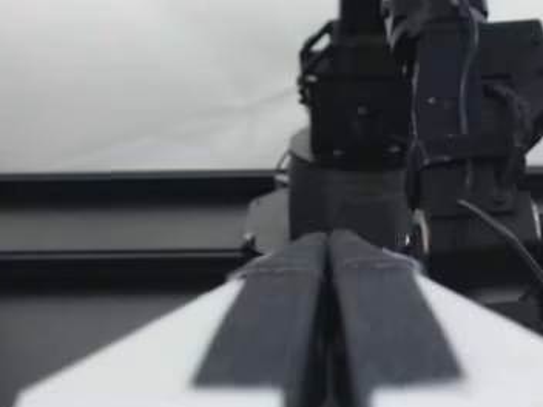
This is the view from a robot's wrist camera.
How much farther away does the surface at [13, 161] sit than the surface at [110, 318]?
Answer: 22.3 cm
Is it more than 50 cm from the camera to the surface at [279, 99]?
Answer: yes
Checking: how far is the surface at [80, 296] from my camera right now?
Answer: 73.5 cm
Please report the distance between the lens and the surface at [20, 100].
Answer: 90.9 cm
What's the depth of the surface at [121, 307] in this frame?
Answer: 71.8 cm
In this photo, does the surface at [272, 67] lie less than 48 cm from the point the shot was taken from?
Answer: no
If you stretched a string from the surface at [110, 318] straight to the surface at [279, 99], how long would it be?
Answer: 32.0 cm
Estimate, in the real 3D scene, the distance from the surface at [20, 100] to the surface at [13, 161].
Answer: 5.8 cm
